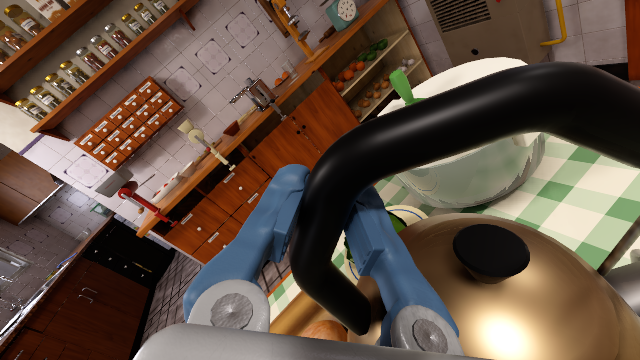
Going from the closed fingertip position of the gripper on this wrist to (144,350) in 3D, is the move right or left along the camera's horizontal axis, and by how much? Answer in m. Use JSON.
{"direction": "left", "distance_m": 0.029}

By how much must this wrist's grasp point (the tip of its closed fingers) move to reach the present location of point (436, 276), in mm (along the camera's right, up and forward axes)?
(60, -46, 14)

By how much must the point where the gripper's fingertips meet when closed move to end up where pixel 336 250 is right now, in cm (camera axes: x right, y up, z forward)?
(3.3, -14.5, 42.4)

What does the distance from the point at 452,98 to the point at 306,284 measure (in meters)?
0.10

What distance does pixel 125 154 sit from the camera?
173.6 centimetres

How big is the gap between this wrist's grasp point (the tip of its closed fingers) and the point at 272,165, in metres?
1.68

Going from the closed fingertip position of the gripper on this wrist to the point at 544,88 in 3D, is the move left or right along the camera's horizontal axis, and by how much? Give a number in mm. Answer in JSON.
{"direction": "right", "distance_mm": 59}

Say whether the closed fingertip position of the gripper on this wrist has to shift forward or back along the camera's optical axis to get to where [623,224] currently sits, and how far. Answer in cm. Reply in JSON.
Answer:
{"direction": "forward", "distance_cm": 16.6}

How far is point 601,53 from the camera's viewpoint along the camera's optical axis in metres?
1.22

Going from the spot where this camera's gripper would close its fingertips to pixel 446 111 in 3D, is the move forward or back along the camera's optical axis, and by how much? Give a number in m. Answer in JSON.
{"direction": "back", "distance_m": 0.048}

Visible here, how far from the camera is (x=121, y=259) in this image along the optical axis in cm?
303.7

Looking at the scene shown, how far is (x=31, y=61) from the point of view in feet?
4.89

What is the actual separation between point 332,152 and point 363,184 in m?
0.01

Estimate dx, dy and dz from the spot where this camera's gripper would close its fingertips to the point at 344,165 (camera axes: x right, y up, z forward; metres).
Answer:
(0.006, 0.010, -0.039)

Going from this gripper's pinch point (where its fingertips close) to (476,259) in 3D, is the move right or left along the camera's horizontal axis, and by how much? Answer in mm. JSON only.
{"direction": "right", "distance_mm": 68}

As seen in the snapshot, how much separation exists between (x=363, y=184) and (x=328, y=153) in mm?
16

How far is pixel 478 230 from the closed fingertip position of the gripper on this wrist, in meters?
0.08

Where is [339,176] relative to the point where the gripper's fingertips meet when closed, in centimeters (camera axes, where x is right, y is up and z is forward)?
(0.5, 0.6, -3.8)

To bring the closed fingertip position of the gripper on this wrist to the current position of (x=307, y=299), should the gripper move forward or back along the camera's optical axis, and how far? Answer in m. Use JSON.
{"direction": "forward", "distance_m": 0.326}

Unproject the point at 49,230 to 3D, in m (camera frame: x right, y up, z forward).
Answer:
(-3.509, -0.655, 3.329)
